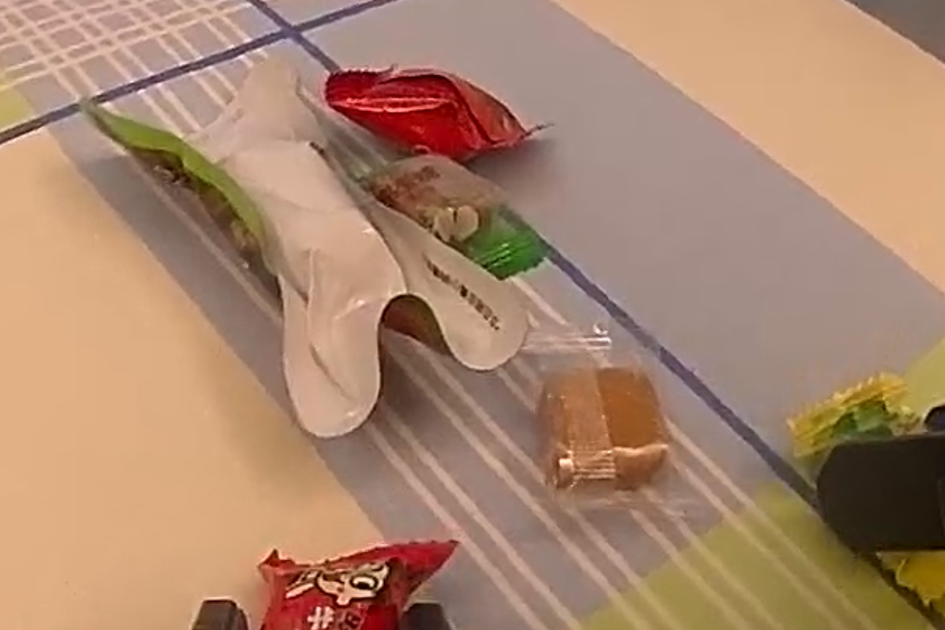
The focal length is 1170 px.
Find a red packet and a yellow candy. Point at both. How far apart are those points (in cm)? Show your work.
Red packet: at (423, 109), depth ~ 26.1 cm
Yellow candy: at (852, 424), depth ~ 20.0 cm
Gap in the image plane ~ 10.1 cm
Depth gap = 26.1 - 20.0 = 6.1 cm
Distance = sqrt(gap in the image plane**2 + depth gap**2) = sqrt(10.1**2 + 6.1**2) = 11.8 cm
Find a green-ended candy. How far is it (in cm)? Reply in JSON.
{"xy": [462, 214], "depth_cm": 23.7}
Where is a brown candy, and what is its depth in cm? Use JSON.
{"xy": [602, 429], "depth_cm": 20.0}
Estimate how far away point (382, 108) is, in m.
0.261
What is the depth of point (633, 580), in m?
0.193
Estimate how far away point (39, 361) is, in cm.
22.2
